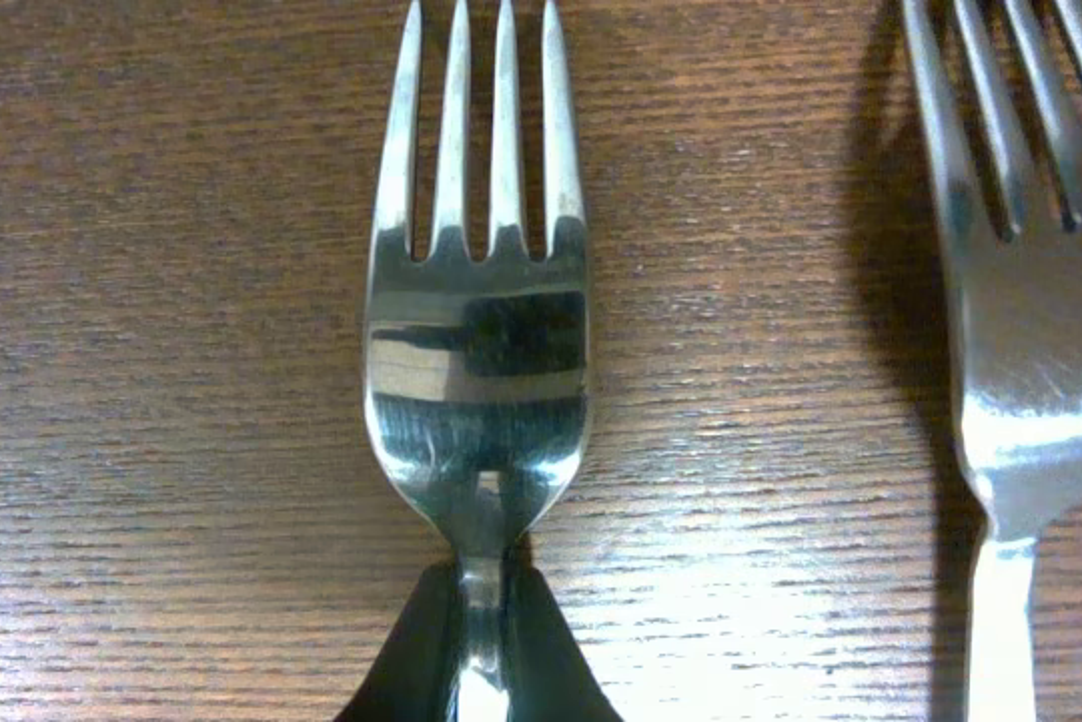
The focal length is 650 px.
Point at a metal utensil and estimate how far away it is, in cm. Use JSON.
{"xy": [475, 337], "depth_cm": 8.0}
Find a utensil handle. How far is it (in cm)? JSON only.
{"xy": [1000, 650], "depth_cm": 9.7}
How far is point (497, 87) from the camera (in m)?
0.083
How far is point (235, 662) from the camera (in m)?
0.102
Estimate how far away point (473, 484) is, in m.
0.081
